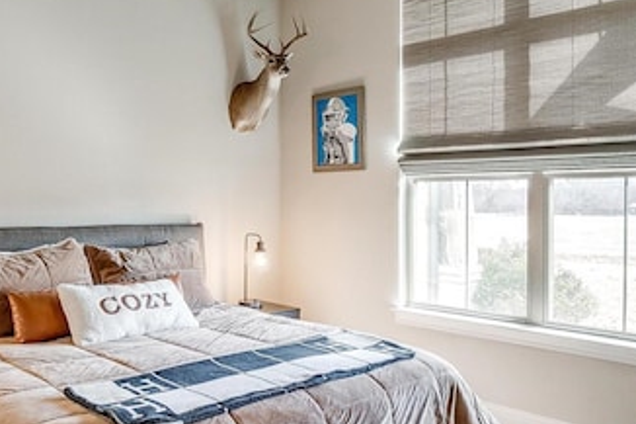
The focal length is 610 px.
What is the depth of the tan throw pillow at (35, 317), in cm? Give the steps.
Endpoints: (11, 318), (67, 318)
True size ≈ 25.4 cm
Size in the image = 67 − 11 = 56 px
Distance from the camera = focal length × true size ÷ size in the image = 610 × 25.4 ÷ 56 = 276.7 cm
